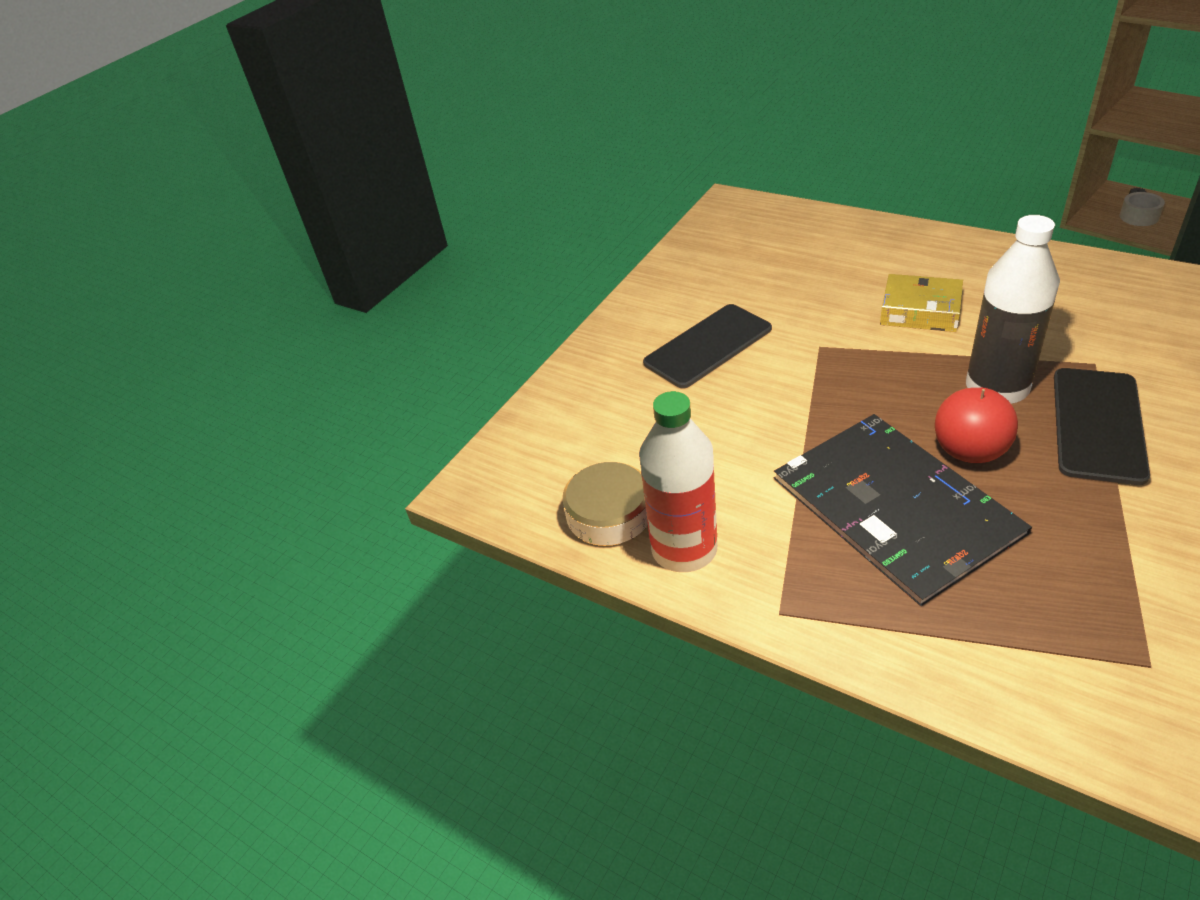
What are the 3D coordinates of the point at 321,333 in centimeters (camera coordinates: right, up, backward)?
(-78.6, 32.9, -253.0)

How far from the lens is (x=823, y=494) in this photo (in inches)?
33.29

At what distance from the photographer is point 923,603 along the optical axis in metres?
0.76

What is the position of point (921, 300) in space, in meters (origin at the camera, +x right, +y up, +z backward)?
(0.365, 0.170, -1.019)

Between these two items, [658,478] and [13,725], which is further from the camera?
[13,725]

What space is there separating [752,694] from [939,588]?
85.9 cm

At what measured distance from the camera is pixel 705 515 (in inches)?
30.45

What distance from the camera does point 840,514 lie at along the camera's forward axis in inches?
32.50

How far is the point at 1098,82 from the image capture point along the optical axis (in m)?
2.18

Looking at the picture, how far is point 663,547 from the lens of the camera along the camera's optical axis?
0.80m

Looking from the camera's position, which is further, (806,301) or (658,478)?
(806,301)

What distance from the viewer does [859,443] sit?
0.89 m

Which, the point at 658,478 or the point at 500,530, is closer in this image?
the point at 658,478

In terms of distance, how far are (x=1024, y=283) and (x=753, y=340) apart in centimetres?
30.2

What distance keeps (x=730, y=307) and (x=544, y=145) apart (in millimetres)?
2358

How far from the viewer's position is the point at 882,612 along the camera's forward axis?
2.482 ft

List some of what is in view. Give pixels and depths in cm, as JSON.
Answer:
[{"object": "can", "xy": [606, 503], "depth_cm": 84.1}, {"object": "bottle", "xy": [679, 487], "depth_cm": 73.8}]

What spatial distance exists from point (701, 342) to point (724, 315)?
2.27 inches
